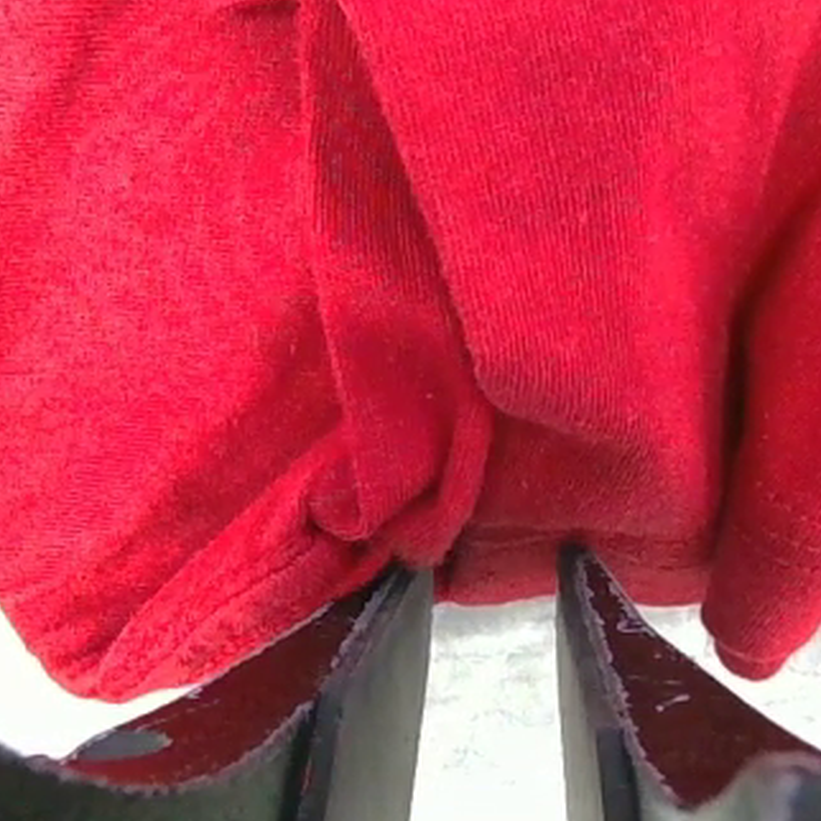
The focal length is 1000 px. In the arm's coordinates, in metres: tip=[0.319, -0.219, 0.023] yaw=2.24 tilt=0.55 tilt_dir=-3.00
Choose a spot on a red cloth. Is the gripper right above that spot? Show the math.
Red cloth: at (261, 215)
Spot straight below the gripper: (491, 560)
Gap right in the picture ≈ -0.028 m
Gap up in the picture ≈ 0.052 m
Picture right, in the arm's axes = (cos(yaw), sin(yaw)) = (cos(2.24), sin(2.24)) = (-0.620, 0.784)
Picture up, in the arm's axes = (-sin(yaw), cos(yaw)) = (-0.784, -0.620)
Move = gap right * picture right + gap up * picture up = -0.028 * (-0.620, 0.784) + 0.052 * (-0.784, -0.620) = (-0.023, -0.054) m
Goal = tip + move = (0.319, -0.219) + (-0.023, -0.054) = (0.296, -0.273) m
Length of the move = sqrt((-0.023)^2 + (-0.054)^2) = 0.059 m
Lined up (within 0.02 m)? 0.059 >= 0.02, so no
